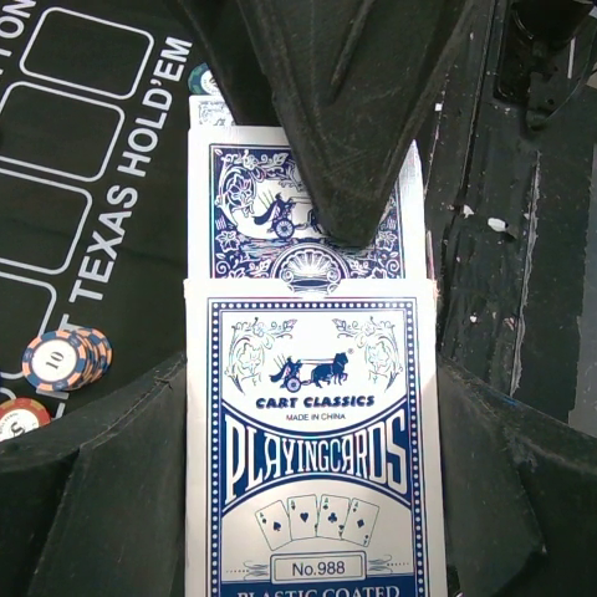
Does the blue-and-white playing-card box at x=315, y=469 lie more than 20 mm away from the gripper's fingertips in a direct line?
yes
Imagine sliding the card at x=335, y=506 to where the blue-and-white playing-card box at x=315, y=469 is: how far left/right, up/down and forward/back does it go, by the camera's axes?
5 mm to the left, 8 mm up and 1 mm forward
